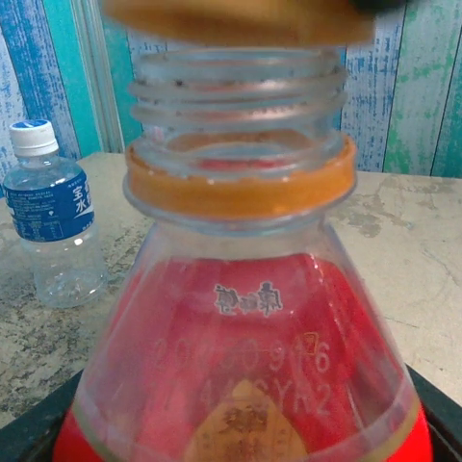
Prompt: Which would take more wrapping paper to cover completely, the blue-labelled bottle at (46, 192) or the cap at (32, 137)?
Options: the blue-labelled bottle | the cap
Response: the blue-labelled bottle

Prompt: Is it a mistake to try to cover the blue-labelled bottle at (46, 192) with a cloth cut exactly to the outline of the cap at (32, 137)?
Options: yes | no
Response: yes

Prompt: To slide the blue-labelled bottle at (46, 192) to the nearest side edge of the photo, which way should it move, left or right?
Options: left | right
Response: left

